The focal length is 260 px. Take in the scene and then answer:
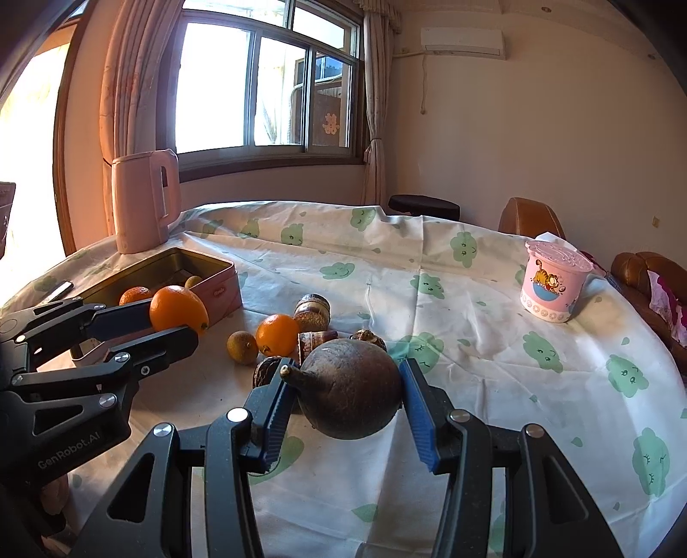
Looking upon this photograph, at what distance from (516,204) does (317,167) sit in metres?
1.369

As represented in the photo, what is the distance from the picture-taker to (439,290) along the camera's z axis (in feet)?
1.052

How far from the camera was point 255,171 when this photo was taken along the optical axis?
136.4 cm

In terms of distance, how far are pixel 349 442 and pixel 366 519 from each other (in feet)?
0.173

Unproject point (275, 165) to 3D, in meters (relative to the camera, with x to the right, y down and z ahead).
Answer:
(-0.445, -0.816, 1.465)

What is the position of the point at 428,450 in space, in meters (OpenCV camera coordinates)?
(0.025, 0.048, 0.069)

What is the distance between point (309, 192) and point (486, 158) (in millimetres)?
1558

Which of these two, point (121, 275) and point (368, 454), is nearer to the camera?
point (368, 454)

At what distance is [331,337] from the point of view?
0.625 feet

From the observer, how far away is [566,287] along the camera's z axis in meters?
0.237

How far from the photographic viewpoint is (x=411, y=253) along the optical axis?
387 millimetres

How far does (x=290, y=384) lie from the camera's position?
0.096 m

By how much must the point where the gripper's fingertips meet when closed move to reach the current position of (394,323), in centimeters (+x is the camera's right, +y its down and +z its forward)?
(4.5, -0.9, 12.4)

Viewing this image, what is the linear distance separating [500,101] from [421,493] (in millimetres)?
2610

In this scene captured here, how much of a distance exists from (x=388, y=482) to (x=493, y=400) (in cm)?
10.8

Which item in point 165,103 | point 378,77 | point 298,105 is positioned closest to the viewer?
point 165,103

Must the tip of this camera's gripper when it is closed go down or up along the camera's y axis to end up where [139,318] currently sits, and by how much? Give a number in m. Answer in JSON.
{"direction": "up", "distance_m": 0.022}

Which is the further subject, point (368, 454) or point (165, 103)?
point (165, 103)

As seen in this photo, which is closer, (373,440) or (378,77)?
(373,440)

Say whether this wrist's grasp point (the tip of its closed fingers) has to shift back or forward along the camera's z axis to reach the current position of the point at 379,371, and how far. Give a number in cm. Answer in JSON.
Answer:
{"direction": "back", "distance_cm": 2.9}

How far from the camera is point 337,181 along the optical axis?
1.997 meters

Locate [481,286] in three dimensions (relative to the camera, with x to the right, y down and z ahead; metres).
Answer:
(0.191, -0.013, 0.338)

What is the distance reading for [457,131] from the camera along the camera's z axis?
1867 millimetres

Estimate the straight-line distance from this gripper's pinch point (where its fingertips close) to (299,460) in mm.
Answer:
68

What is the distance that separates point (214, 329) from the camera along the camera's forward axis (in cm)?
23.9

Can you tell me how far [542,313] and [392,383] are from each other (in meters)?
0.289

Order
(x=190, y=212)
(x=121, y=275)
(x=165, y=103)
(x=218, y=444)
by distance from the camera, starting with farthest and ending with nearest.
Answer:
1. (x=165, y=103)
2. (x=190, y=212)
3. (x=121, y=275)
4. (x=218, y=444)
